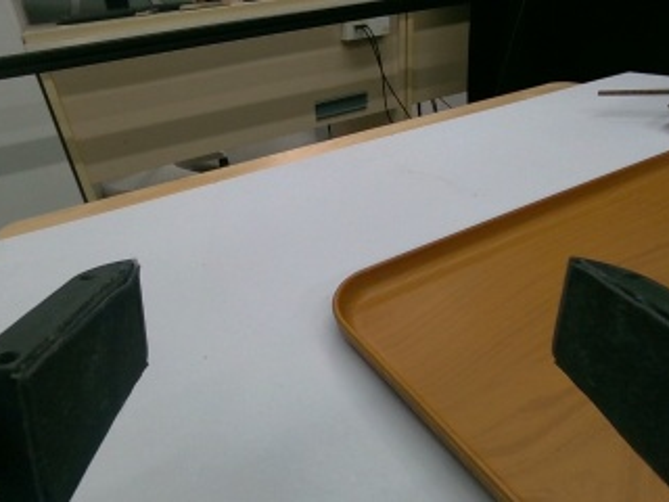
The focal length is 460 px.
d(the surface at (427, 122), the surface at (176, 122)) = 0.975 m
range delta the surface at (584, 153) minus the surface at (442, 398) = 0.222 m
sensor-to-surface at (427, 122) distance = 0.591 m
